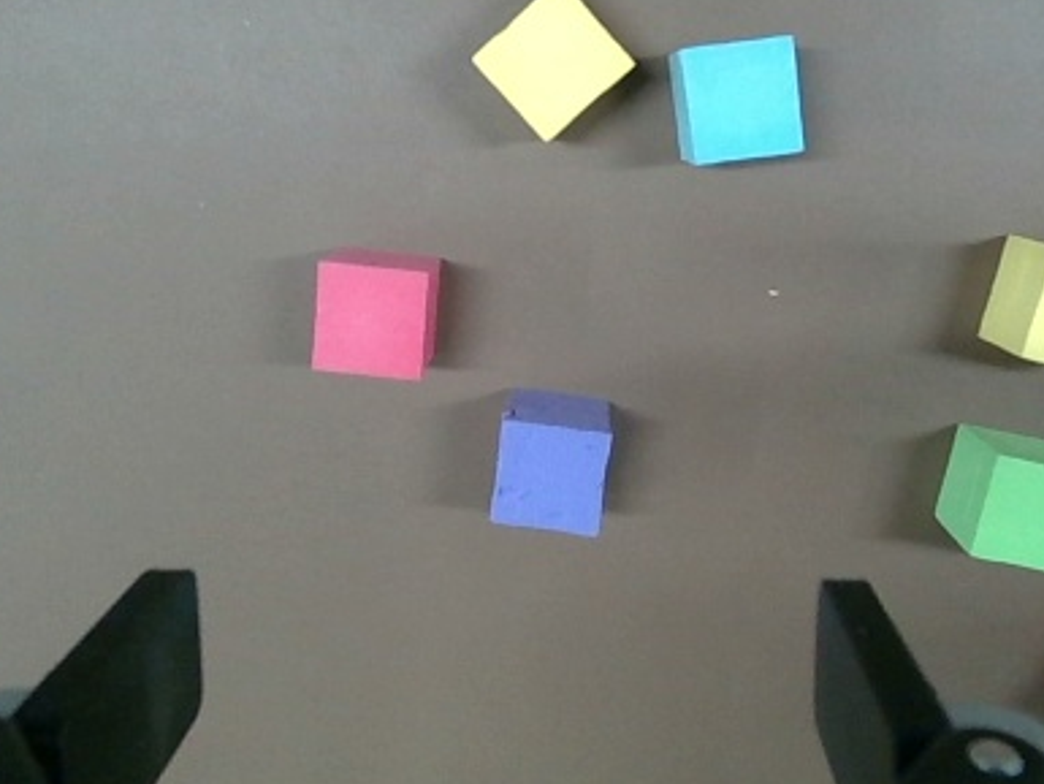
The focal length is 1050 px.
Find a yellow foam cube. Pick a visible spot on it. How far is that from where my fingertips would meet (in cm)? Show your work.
Where the fingertips would meet: at (509, 634), depth: about 16.4 cm
Yellow foam cube: at (557, 61), depth: about 54.7 cm
Ahead = object depth - fingertip depth = 54.7 - 16.4 = 38.3 cm
Right of the fingertips: about 0.1 cm
Down from the fingertips: about -15.4 cm
Total distance = sqrt(ahead^2 + right^2 + down^2) = sqrt(38.3^2 + 0.1^2 + (-15.4)^2) = 41.3 cm
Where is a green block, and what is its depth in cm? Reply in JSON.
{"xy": [1015, 497], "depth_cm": 57.8}
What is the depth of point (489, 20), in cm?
60.2
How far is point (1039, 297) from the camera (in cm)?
56.5
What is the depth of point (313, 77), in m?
0.604
